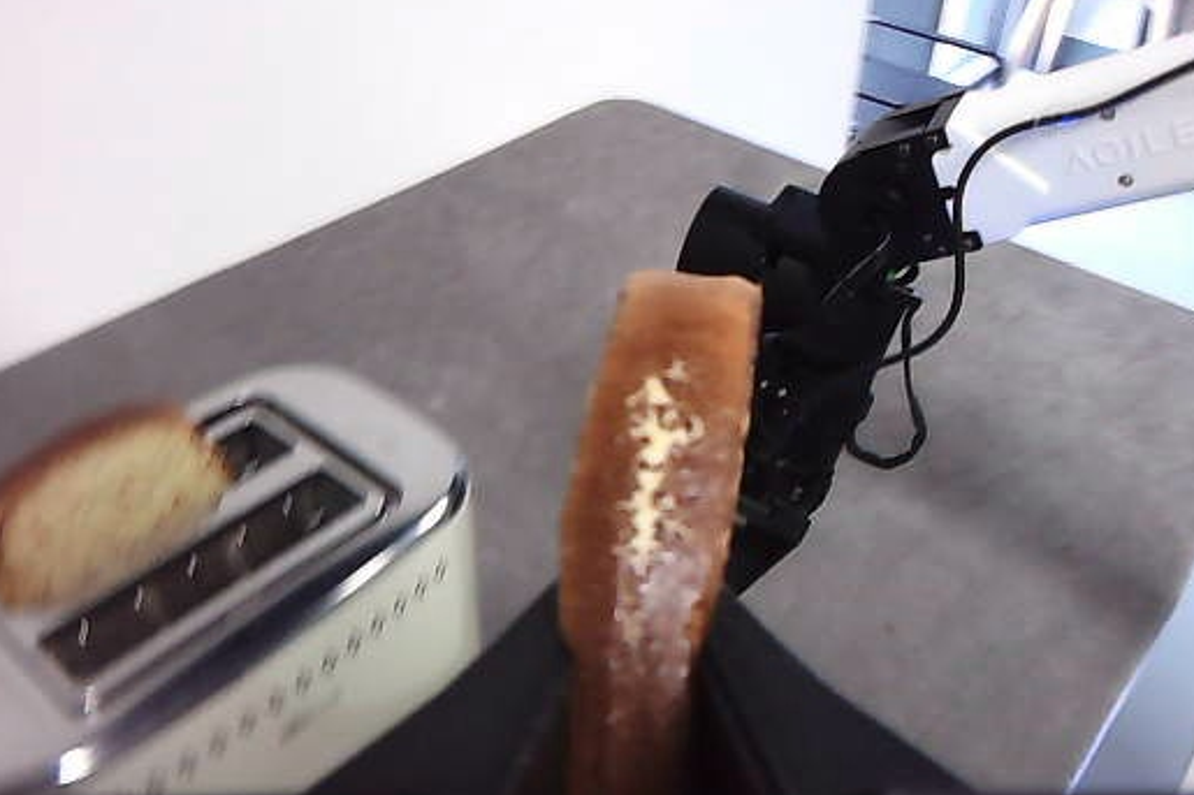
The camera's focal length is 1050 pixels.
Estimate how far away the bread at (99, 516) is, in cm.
44.0
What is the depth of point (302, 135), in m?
0.95
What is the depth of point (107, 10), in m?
0.77
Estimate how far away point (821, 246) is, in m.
0.59
